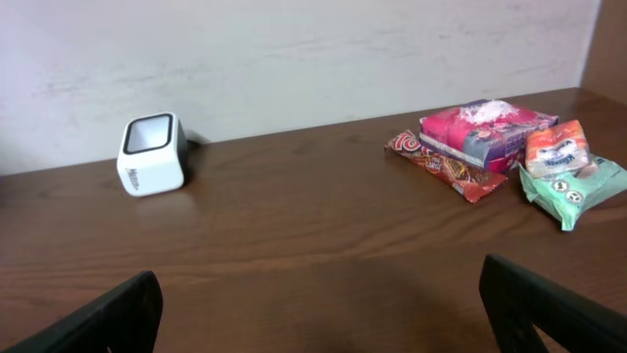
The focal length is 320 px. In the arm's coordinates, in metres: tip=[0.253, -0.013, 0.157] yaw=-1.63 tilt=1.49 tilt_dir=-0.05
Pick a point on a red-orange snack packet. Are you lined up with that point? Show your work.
Red-orange snack packet: pixel (471, 180)
Where the gripper would land if lowered vertically: below the picture
Gap right in the picture ≈ 0.172 m
Gap up in the picture ≈ 0.258 m
Picture right, in the arm's axes = (cos(yaw), sin(yaw)) = (cos(-1.63), sin(-1.63)) = (-0.059, -0.998)
Picture up, in the arm's axes = (-sin(yaw), cos(yaw)) = (0.998, -0.059)
Move = gap right × picture right + gap up × picture up = 0.172 × (-0.059, -0.998) + 0.258 × (0.998, -0.059) = (0.247, -0.187) m
New position = tip + move = (0.253, -0.013) + (0.247, -0.187) = (0.500, -0.200) m
Distance to move = √(0.247² + (-0.187)²) = 0.310 m
Lined up (within 0.02 m)? 0.310 ≥ 0.02, so no
